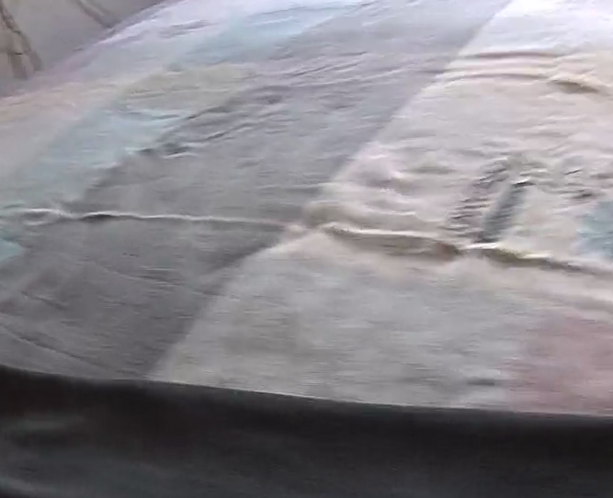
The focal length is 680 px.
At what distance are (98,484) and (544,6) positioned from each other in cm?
66.9

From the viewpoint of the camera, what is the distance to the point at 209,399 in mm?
295

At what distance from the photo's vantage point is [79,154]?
66.9 cm

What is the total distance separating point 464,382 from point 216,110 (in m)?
0.447

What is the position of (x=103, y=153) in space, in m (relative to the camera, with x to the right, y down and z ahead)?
(-0.194, -0.096, 0.646)

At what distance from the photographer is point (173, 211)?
49.1cm

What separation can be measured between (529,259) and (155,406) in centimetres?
20.2

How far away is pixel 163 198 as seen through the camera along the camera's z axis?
518mm

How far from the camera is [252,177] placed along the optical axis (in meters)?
0.503

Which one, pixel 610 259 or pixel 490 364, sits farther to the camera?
pixel 610 259

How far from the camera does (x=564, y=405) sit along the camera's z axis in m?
0.259

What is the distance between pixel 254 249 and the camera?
412mm

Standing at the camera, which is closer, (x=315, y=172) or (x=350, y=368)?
(x=350, y=368)

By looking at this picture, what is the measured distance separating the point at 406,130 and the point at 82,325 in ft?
0.884

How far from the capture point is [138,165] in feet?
1.950

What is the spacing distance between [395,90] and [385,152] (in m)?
0.122

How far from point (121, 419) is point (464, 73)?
42.3 centimetres

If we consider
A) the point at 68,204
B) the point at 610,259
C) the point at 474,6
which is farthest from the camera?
the point at 474,6

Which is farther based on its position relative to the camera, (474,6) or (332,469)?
(474,6)

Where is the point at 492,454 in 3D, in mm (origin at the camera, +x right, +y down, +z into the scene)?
(68, 70, 232)

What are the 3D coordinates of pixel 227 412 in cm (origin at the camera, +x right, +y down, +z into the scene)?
(-3.3, 7.0, 28.7)

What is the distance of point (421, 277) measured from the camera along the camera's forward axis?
0.351m

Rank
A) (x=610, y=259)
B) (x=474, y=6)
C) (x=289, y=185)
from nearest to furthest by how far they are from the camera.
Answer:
(x=610, y=259) < (x=289, y=185) < (x=474, y=6)
